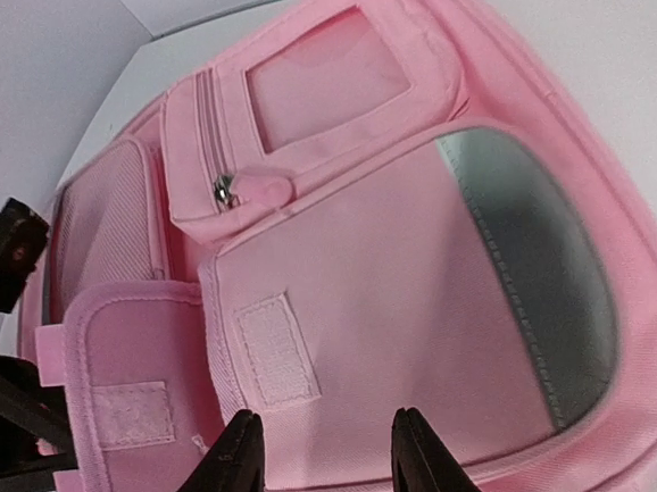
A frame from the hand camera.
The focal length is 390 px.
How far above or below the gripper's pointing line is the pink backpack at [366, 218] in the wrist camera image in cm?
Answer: 2.8 cm up
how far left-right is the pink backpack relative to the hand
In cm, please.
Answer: 1.0 cm right
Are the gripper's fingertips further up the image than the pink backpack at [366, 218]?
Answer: no
